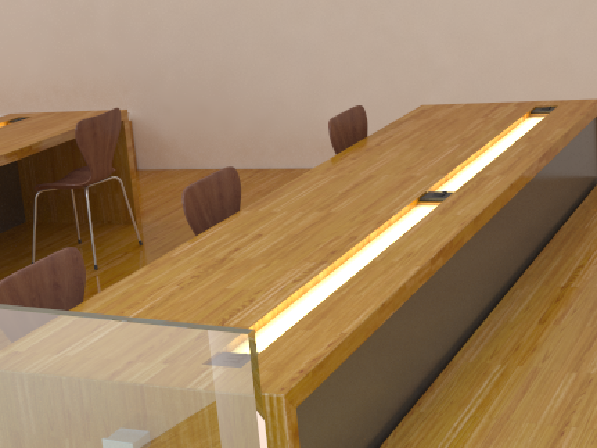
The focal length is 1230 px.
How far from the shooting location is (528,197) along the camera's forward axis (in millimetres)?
4151

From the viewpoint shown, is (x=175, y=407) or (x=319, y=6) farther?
(x=319, y=6)

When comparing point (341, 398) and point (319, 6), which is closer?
point (341, 398)

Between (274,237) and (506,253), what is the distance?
80 centimetres

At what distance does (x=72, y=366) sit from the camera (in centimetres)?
247

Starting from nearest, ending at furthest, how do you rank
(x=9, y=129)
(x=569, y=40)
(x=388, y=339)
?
(x=388, y=339) < (x=9, y=129) < (x=569, y=40)

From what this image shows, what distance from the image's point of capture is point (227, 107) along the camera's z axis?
748cm

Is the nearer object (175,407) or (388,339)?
(175,407)

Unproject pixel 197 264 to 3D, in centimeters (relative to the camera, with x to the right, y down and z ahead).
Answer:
(-27, 11, 333)

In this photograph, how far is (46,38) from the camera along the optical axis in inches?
310

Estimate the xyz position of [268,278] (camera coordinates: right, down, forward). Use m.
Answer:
(-0.08, 0.14, 3.15)

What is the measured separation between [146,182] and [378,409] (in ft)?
15.5

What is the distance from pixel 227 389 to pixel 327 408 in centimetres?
38

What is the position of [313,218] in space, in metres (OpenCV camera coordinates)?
(0.04, -0.02, 3.71)

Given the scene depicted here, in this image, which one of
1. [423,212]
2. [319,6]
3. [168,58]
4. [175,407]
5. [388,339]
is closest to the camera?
[175,407]

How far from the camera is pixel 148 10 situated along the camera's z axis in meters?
7.52

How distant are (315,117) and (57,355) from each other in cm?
490

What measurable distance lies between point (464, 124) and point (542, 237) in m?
0.78

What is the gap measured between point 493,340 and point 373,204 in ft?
1.93

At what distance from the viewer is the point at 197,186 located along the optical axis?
155 inches

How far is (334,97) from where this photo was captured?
7.19 metres

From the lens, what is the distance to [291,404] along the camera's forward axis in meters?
2.42

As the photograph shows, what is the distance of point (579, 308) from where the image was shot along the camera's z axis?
12.0ft
